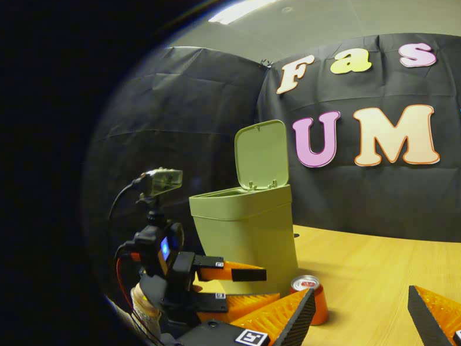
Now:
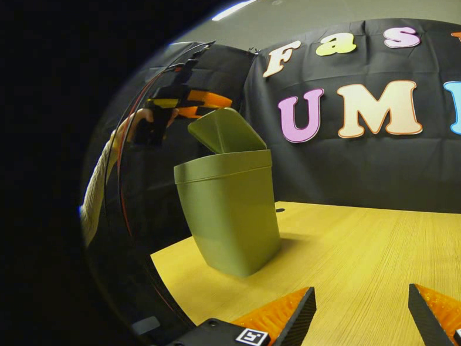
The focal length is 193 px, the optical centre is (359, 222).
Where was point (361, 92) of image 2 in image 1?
[378, 117]
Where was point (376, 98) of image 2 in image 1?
[394, 124]
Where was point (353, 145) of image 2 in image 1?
[370, 173]
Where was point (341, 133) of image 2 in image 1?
[358, 161]
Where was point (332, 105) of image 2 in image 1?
[348, 130]
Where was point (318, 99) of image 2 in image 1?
[334, 123]
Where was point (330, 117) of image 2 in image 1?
[346, 142]
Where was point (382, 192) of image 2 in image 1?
[398, 221]
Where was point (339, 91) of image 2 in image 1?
[355, 114]
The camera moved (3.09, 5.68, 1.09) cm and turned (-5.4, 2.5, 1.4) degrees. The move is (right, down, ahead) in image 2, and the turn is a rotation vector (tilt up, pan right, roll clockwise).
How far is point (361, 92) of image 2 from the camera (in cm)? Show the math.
In image 1: (378, 117)
Lens distortion: too large to triangulate
Estimated depth ≈ 65.1 cm
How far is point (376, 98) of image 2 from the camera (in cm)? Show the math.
In image 1: (394, 124)
Lens distortion: too large to triangulate
Estimated depth ≈ 64.2 cm
